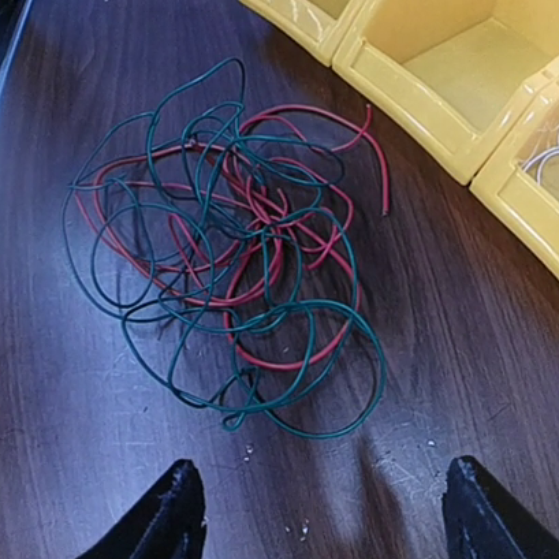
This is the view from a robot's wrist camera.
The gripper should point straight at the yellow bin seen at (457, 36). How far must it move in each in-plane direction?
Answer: 104 millimetres right, then 99 millimetres up
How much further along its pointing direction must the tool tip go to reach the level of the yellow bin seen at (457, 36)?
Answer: 295 millimetres
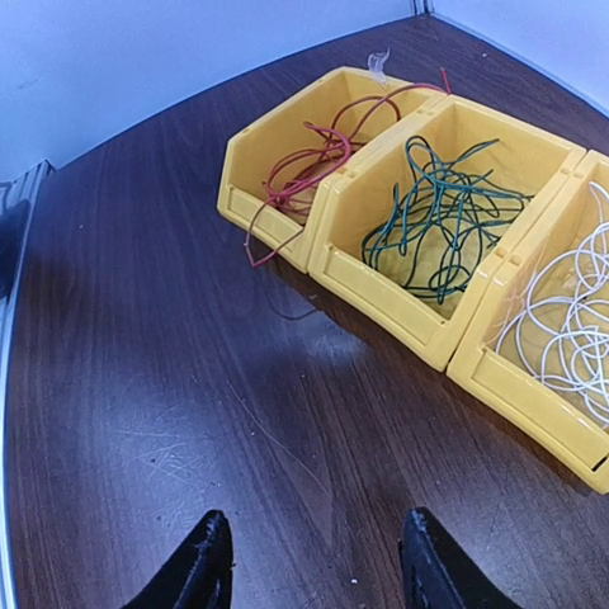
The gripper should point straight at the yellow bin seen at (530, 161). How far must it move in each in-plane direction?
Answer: 163 millimetres right, then 70 millimetres up
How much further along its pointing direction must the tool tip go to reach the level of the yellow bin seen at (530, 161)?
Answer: 241 millimetres
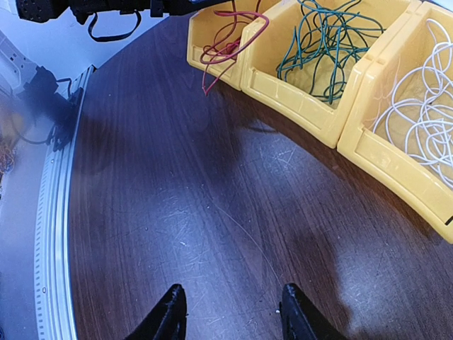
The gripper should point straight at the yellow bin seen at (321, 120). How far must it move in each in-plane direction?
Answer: 70 millimetres right, then 51 millimetres up
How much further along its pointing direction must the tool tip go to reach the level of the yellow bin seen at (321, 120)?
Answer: 116 millimetres
